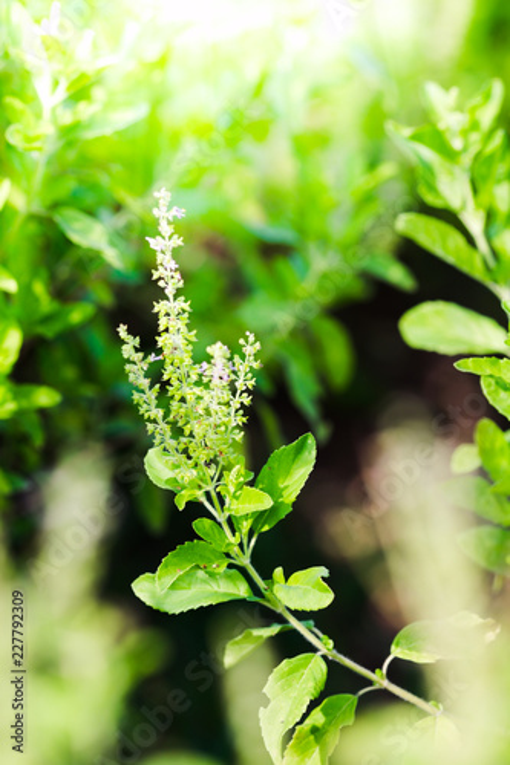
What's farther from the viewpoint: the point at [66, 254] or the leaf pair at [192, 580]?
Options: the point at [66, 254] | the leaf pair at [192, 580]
the point at [66, 254]
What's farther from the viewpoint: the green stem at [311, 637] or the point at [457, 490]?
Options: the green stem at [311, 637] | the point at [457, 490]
the point at [457, 490]
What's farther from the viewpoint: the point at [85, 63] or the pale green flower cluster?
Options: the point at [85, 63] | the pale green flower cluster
the point at [85, 63]
